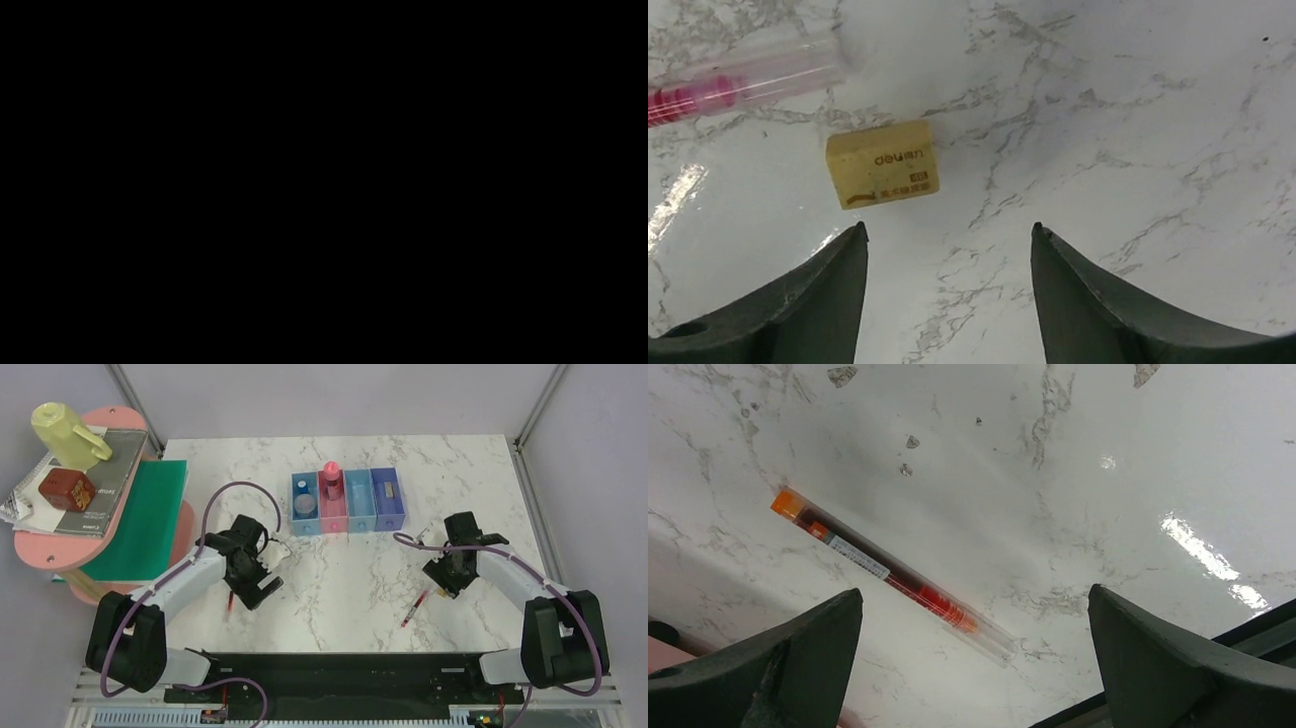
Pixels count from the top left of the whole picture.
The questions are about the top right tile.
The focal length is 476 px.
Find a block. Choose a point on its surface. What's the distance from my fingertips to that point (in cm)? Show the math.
Where the fingertips would meet: pixel (947, 238), depth ≈ 14.9 cm
Block: pixel (882, 164), depth ≈ 14.4 cm
Ahead = object depth - fingertip depth = 14.4 - 14.9 = -0.5 cm
Right of the fingertips ≈ -2.0 cm
Down from the fingertips ≈ -2.3 cm
Distance = √(ahead² + right² + down²) = √((-0.5)² + (-2.0)² + (-2.3)²) = 3.1 cm
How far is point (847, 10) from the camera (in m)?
0.127
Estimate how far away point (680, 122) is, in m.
0.138
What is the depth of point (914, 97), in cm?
14.6
